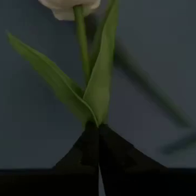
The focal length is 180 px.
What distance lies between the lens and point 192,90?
6.89 inches

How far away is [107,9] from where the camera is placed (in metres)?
0.132

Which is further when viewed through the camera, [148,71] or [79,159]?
[148,71]

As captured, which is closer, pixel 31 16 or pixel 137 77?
pixel 31 16

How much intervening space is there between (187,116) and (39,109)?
142mm

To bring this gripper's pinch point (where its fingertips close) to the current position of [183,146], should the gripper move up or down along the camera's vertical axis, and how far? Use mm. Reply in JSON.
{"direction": "down", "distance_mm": 30}

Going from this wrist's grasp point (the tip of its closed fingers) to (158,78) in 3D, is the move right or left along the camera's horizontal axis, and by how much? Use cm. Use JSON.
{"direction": "right", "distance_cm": 5.3}

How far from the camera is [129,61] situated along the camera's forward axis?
6.08 inches

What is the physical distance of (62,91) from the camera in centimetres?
11.3

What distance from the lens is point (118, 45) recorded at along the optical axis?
0.149 m

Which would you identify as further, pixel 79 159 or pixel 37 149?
pixel 37 149

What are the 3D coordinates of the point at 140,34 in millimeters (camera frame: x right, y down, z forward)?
(35, -53, 152)

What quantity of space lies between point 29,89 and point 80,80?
4.3cm

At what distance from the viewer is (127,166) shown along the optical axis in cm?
5.8

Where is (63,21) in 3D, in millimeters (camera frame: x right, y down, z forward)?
(-27, -59, 134)

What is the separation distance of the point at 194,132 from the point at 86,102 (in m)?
0.134

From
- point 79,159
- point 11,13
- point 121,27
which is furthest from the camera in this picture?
point 121,27

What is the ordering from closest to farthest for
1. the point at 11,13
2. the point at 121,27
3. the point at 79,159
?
the point at 79,159, the point at 11,13, the point at 121,27

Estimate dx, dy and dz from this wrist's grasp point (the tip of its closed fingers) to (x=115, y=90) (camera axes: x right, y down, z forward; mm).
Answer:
(15, -27, 47)

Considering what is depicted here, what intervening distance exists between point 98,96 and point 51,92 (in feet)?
0.166

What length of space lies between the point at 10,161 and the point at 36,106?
0.181 ft

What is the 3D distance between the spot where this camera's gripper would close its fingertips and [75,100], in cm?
2.4

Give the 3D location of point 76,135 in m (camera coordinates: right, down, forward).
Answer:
(-0.020, 0.034, 0.157)

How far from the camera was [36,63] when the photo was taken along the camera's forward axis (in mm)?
115

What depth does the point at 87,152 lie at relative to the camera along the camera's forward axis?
0.066m

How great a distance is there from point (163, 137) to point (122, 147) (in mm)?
123

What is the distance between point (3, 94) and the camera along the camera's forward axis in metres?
0.136
